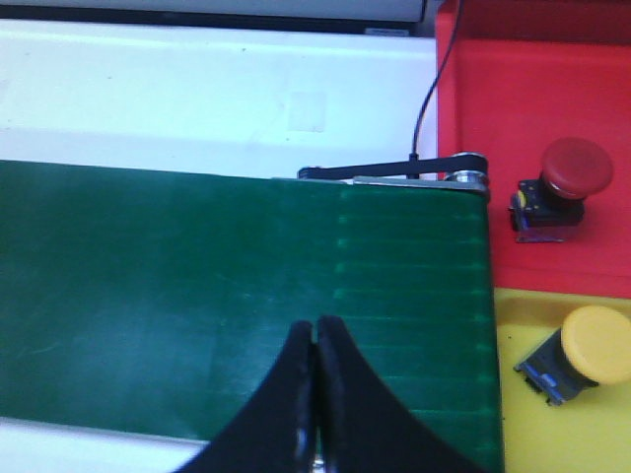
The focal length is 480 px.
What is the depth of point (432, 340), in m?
0.246
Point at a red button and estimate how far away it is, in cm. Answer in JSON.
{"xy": [577, 167], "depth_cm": 27.6}
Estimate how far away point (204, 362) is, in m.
0.247
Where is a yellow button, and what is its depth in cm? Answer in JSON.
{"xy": [595, 332], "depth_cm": 23.6}
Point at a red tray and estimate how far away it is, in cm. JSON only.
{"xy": [537, 71], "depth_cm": 40.4}
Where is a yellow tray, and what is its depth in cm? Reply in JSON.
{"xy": [582, 436], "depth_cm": 28.5}
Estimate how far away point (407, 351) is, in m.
0.244
